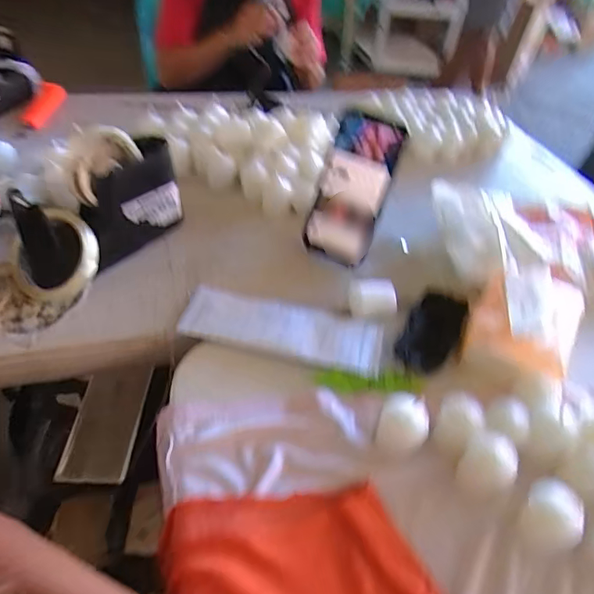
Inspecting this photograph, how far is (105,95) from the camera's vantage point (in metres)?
0.86

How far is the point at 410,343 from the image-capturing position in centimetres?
48.9

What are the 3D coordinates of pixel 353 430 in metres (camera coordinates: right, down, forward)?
(0.049, 0.116, 0.415)

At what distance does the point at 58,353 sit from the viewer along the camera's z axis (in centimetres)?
46.1

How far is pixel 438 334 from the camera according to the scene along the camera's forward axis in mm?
490

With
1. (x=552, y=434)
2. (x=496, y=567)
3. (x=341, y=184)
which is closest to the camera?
(x=496, y=567)

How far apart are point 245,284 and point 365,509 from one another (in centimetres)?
29.3

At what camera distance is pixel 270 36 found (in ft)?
3.27

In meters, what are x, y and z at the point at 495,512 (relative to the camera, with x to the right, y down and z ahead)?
(0.157, 0.171, 0.380)

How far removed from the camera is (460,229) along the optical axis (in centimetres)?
63.0

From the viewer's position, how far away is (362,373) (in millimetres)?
456

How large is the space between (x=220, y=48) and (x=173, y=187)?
2.047 feet

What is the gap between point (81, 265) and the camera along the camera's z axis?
48.6 cm

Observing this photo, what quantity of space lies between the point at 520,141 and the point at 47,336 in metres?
0.84

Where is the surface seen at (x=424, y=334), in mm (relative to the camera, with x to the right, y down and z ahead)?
(131, 38, 494)

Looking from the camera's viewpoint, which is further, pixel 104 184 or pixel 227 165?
pixel 227 165

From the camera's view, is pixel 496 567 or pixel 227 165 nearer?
pixel 496 567

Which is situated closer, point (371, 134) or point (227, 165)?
point (371, 134)

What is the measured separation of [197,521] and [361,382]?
0.19 metres

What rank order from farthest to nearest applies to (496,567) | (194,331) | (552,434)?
(194,331) > (552,434) > (496,567)

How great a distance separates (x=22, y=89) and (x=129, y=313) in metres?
0.56

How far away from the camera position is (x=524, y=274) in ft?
1.73

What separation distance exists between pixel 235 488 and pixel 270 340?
5.76 inches
